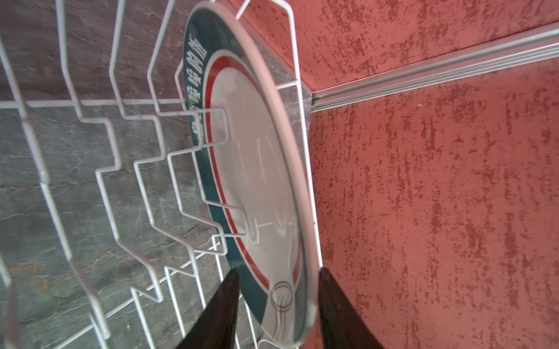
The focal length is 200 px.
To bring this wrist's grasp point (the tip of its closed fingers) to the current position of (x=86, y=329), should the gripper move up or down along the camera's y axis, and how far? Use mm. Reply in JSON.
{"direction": "down", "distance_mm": 68}

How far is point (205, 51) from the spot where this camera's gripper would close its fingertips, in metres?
0.136

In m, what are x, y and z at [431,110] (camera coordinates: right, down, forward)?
(0.287, -0.102, 0.363)

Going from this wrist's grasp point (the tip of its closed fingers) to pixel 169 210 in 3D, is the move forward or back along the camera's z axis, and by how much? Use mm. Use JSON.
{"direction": "forward", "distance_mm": 110}

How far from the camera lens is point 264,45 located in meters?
0.326

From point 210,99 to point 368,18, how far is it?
275 mm

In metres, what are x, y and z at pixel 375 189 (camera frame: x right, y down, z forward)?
(0.200, 0.038, 0.395)

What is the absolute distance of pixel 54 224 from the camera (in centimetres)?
14.3

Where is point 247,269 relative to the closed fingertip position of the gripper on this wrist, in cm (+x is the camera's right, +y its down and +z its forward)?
(-2.4, 3.2, 7.8)

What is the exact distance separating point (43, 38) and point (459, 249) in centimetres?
52.3

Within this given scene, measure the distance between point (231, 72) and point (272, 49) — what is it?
0.267m

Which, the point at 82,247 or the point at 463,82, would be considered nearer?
the point at 82,247

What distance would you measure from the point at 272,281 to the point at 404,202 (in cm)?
32.9

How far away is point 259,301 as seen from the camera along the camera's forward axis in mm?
149

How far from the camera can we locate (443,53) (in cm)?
33.9

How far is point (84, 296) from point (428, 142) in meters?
0.494

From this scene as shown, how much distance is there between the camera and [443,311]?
0.303 metres

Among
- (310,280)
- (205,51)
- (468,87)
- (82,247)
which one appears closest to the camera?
(310,280)

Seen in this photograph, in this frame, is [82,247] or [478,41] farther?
[478,41]

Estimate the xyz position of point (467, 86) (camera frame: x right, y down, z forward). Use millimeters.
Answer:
(329, -134, 338)

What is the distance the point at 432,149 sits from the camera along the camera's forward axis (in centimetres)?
35.0

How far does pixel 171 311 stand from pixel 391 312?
1.158 ft

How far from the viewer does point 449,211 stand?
320mm

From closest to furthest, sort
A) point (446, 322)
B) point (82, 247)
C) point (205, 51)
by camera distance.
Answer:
point (205, 51) → point (82, 247) → point (446, 322)

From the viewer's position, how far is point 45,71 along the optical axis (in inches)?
5.55

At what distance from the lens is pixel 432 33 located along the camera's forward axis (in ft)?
0.990

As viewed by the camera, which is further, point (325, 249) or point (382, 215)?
point (325, 249)
